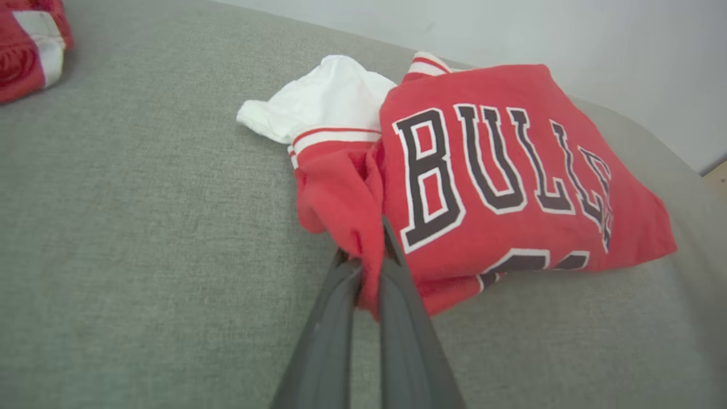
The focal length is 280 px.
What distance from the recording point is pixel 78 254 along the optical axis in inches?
4.42

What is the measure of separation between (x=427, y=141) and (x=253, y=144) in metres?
0.11

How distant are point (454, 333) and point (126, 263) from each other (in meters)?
0.16

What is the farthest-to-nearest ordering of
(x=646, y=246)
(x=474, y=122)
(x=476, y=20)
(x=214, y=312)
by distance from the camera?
(x=476, y=20) → (x=646, y=246) → (x=474, y=122) → (x=214, y=312)

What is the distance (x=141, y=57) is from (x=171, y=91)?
0.167ft

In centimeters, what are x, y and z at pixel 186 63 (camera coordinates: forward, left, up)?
(19.8, 13.2, 11.5)

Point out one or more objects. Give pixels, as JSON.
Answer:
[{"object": "red garment", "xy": [28, 45]}]

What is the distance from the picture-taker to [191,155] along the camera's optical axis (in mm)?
152

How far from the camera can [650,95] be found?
2.209 ft

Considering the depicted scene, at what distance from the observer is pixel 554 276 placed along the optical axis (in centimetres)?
17.7

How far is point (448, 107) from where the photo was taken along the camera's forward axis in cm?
13.8

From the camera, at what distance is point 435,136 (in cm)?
13.0

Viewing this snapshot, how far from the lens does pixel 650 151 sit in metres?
0.38

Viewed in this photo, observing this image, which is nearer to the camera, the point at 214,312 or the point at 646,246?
the point at 214,312

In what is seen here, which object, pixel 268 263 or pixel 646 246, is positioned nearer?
pixel 268 263

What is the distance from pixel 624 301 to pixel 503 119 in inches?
6.36

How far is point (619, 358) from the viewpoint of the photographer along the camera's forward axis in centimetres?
15.9

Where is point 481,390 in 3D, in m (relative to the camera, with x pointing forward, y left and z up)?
(0.129, -0.058, -0.084)
